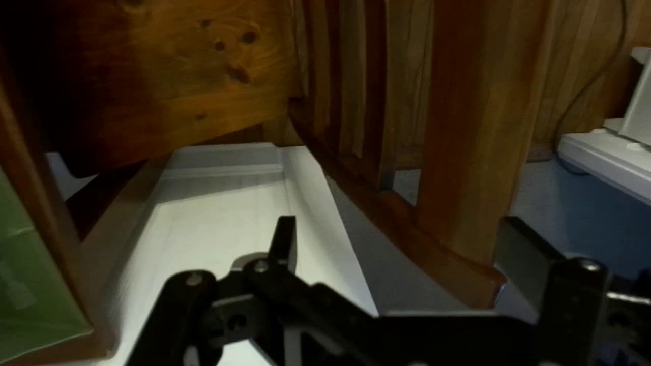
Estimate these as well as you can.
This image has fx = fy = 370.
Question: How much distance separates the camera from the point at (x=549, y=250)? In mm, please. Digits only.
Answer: 128

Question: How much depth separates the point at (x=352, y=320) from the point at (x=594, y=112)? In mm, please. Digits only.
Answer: 1692

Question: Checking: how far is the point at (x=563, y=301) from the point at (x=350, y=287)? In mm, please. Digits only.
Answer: 494

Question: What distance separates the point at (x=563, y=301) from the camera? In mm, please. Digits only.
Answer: 91

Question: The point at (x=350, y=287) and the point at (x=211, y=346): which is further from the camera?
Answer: point at (x=350, y=287)

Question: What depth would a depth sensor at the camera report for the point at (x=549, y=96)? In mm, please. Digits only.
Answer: 1706

